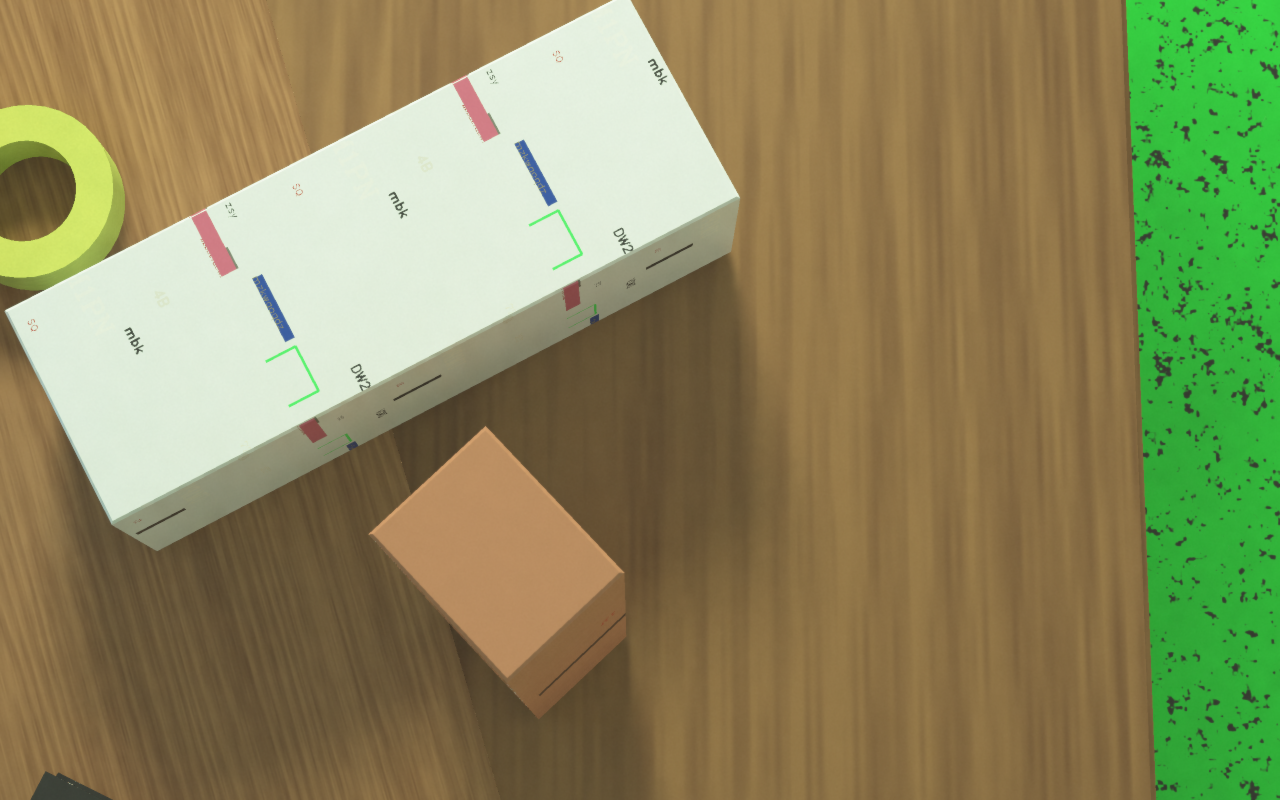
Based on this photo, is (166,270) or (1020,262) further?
(1020,262)

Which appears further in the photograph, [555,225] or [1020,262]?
[1020,262]

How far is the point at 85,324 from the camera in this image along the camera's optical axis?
72.3 cm

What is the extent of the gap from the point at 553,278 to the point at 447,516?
0.156m

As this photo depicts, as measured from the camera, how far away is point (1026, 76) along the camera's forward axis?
2.656ft

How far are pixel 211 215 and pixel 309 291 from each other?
36 mm

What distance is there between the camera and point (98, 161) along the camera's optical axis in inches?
30.86

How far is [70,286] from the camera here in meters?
0.725

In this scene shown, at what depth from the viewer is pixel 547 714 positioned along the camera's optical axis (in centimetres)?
77.6

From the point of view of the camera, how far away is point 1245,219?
5.182 feet

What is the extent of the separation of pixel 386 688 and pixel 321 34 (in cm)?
20.9

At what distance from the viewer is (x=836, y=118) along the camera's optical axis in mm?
807

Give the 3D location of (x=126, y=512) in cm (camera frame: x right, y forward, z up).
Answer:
(-14.4, 71.4, -3.2)

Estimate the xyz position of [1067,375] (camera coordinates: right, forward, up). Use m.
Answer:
(0.134, 0.793, 0.008)

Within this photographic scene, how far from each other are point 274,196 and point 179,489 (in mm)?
88

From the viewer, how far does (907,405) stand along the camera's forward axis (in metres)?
0.792

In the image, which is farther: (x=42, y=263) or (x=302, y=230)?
(x=42, y=263)
